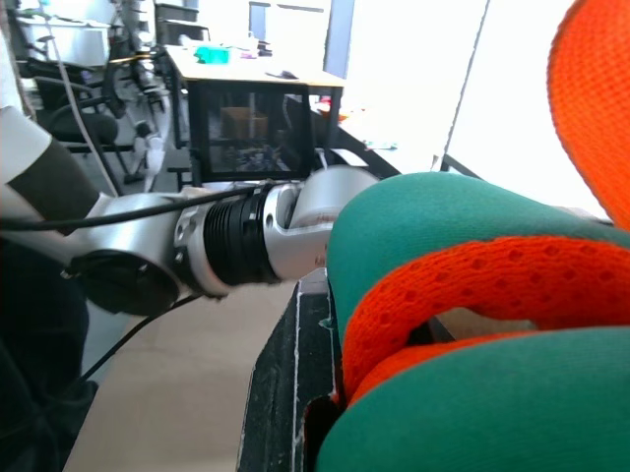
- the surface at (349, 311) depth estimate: 2.4 inches.
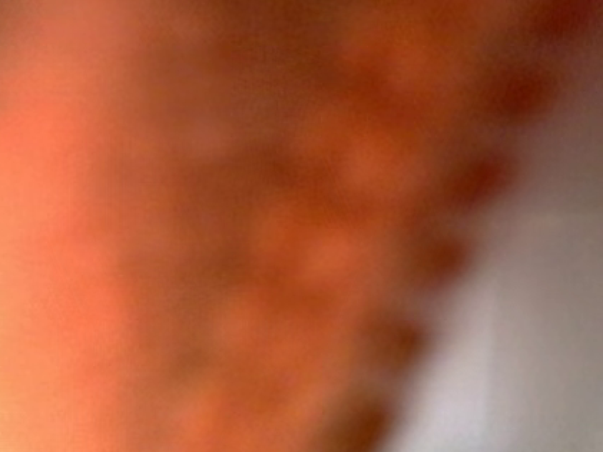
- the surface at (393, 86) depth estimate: 3.2 inches.
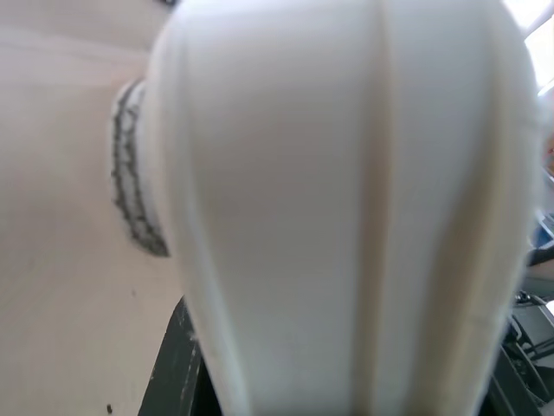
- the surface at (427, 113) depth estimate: 2.0 inches.
